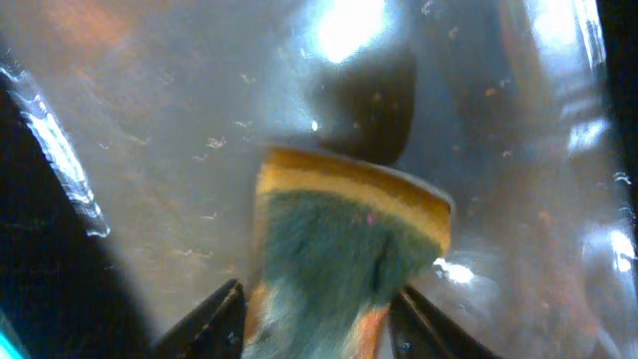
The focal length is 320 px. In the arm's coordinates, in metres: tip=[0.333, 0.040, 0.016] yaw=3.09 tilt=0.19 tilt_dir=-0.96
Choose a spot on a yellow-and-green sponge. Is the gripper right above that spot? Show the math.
Yellow-and-green sponge: pixel (349, 239)
Where the gripper would land: (322, 262)
Error right in the picture ≈ 0.010 m
Error up in the picture ≈ 0.017 m
Picture right, in the arm's axes = (cos(yaw), sin(yaw)) = (cos(3.09), sin(3.09)) = (-0.999, 0.052)
Picture up, in the arm's axes = (-sin(yaw), cos(yaw)) = (-0.052, -0.999)
Move = error right · picture right + error up · picture up = 0.010 · (-0.999, 0.052) + 0.017 · (-0.052, -0.999) = (-0.011, -0.016) m
New position = tip + move = (0.333, 0.040) + (-0.011, -0.016) = (0.322, 0.024) m
Length of the move = √((-0.011)² + (-0.016)²) = 0.019 m
Lined up (within 0.02 m)? 0.019 < 0.02, so yes
